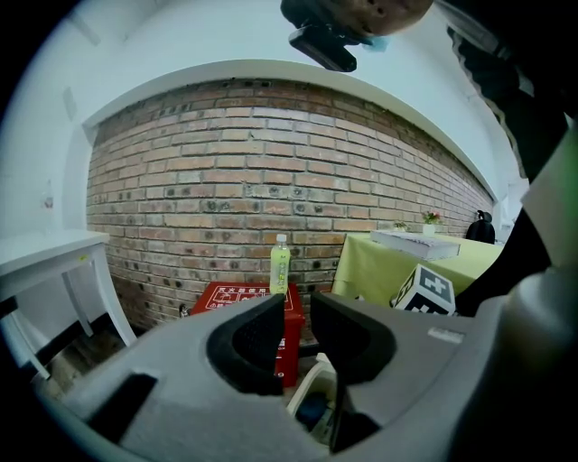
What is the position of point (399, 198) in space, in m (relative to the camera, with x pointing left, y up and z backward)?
(-0.568, 0.161, -0.606)

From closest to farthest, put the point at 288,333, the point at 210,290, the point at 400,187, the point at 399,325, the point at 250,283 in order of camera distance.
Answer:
the point at 399,325 → the point at 288,333 → the point at 210,290 → the point at 250,283 → the point at 400,187

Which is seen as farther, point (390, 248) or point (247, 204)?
point (247, 204)

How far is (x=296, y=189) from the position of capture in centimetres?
52.5

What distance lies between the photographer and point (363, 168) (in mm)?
556

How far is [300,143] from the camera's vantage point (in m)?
0.503

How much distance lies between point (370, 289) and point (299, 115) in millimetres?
726

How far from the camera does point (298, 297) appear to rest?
46.1 centimetres

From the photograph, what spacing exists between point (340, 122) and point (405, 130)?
469 mm

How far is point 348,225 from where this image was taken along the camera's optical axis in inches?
22.62

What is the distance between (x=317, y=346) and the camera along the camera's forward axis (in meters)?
0.643

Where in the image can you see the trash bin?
[311,407]

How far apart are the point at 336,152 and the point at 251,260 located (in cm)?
58.2

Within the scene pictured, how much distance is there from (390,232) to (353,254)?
0.549ft

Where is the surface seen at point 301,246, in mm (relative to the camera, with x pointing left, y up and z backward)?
(-36, -73, -555)

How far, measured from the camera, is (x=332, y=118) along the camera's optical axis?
50.6cm

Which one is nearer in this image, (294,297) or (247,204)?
(294,297)

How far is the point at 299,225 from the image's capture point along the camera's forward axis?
54.1 centimetres
